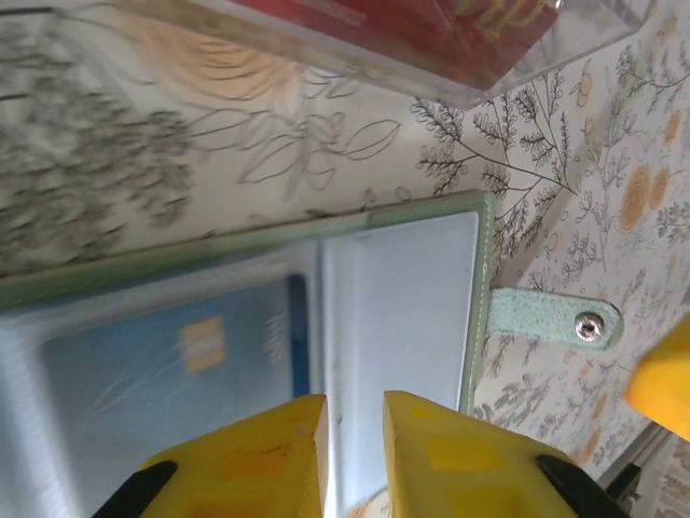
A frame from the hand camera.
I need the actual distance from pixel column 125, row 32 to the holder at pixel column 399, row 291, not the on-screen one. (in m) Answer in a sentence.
Between pixel column 125, row 32 and the holder at pixel column 399, row 291, the distance is 0.090 m.
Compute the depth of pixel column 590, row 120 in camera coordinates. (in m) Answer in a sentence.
The distance between the lens and pixel column 590, row 120 is 0.190 m.
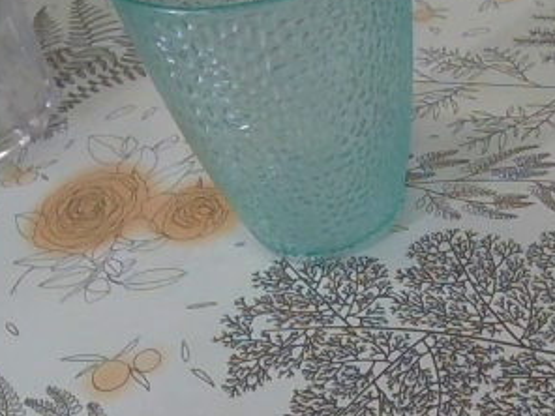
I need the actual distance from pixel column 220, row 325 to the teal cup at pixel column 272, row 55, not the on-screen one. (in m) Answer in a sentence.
Between pixel column 220, row 325 and the teal cup at pixel column 272, row 55, the distance is 0.093 m.
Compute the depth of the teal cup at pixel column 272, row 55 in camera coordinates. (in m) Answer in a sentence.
The distance between the lens and the teal cup at pixel column 272, row 55 is 0.168 m.
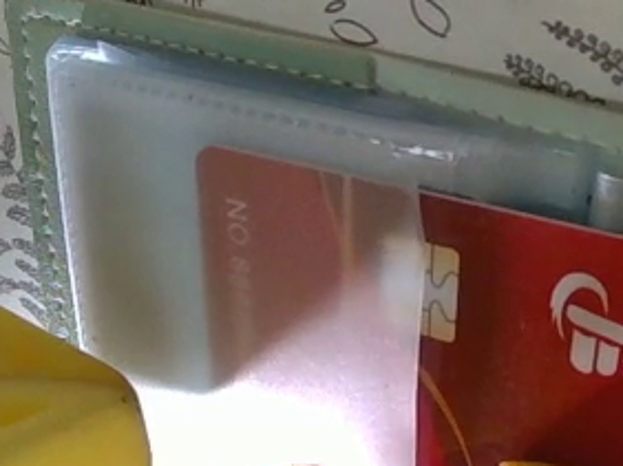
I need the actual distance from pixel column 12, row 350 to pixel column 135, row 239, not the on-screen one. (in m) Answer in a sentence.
Between pixel column 12, row 350 and pixel column 135, row 239, the distance is 0.026 m.
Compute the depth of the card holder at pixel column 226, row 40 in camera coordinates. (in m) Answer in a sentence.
The distance between the lens and the card holder at pixel column 226, row 40 is 0.105 m.
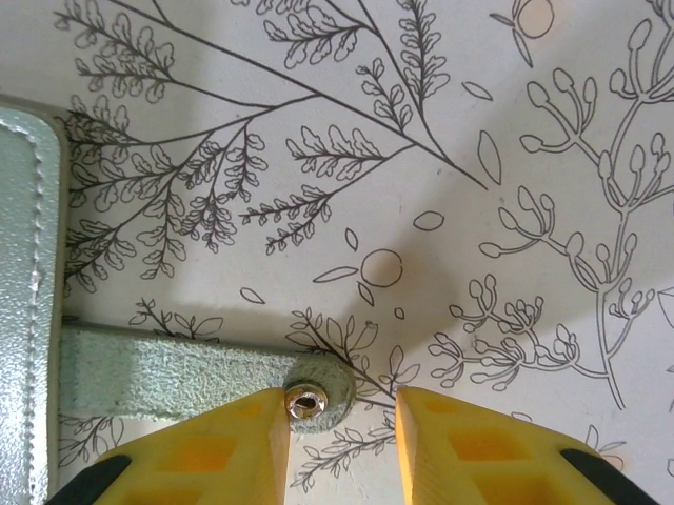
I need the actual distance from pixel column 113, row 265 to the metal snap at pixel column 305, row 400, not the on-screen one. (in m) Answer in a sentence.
Between pixel column 113, row 265 and the metal snap at pixel column 305, row 400, the distance is 0.050 m.
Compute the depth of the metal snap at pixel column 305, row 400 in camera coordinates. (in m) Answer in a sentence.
The distance between the lens and the metal snap at pixel column 305, row 400 is 0.093 m.
